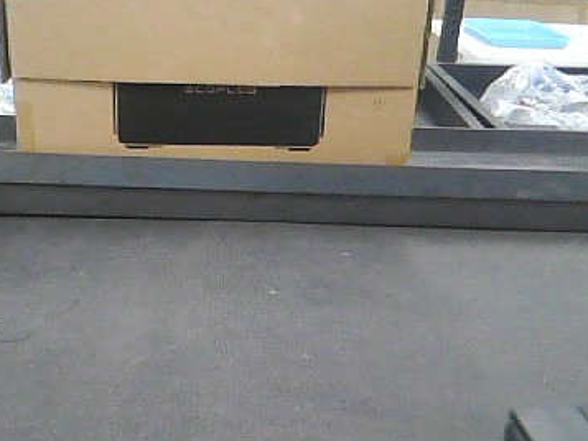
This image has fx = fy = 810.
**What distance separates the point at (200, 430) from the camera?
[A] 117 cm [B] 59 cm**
B

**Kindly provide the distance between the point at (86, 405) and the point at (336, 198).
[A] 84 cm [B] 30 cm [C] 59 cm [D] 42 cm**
D

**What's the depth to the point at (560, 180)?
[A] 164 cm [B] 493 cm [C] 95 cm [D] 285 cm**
C

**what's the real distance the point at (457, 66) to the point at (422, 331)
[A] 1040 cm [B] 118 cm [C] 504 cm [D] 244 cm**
B

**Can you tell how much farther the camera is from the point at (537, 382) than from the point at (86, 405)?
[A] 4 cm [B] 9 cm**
B

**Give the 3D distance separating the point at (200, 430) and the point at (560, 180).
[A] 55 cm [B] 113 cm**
A

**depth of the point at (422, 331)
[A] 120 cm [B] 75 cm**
B

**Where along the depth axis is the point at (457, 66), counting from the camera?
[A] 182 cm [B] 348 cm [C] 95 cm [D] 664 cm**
A

